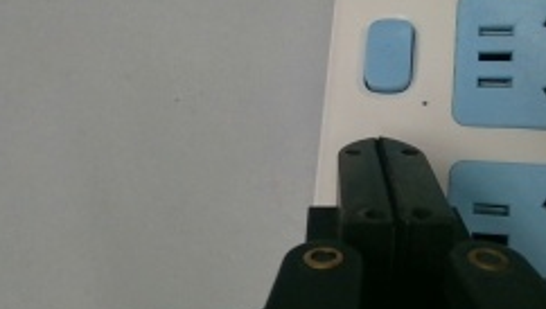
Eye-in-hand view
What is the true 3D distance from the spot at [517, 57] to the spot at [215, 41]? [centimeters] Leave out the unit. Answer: 10.0
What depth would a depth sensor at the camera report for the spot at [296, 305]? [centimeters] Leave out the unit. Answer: 6.2
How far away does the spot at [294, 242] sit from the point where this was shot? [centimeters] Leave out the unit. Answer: 14.6
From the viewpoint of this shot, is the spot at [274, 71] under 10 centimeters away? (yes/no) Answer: no
